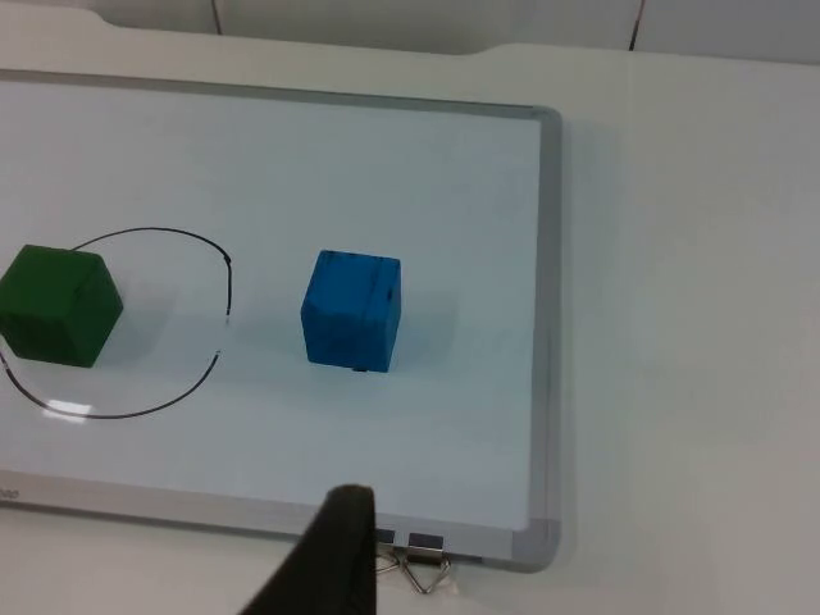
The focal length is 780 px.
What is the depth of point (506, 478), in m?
0.420
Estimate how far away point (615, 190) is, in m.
0.581
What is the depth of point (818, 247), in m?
0.540
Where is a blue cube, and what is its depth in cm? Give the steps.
Pixel: (351, 306)
Edges: (344, 367), (358, 254)
Span in pixels = √((358 − 344)² + (367 − 254)²) = 114 px
True span ≈ 6.8 cm
Depth = focal length × true span / span in pixels = 780 × 6.8 / 114 = 46.5 cm
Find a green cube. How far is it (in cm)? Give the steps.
Pixel: (60, 304)
Edges: (52, 361), (67, 250)
Span in pixels = √((67 − 52)² + (361 − 250)²) = 112 px
True span ≈ 6.6 cm
Depth = focal length × true span / span in pixels = 780 × 6.6 / 112 = 46.0 cm
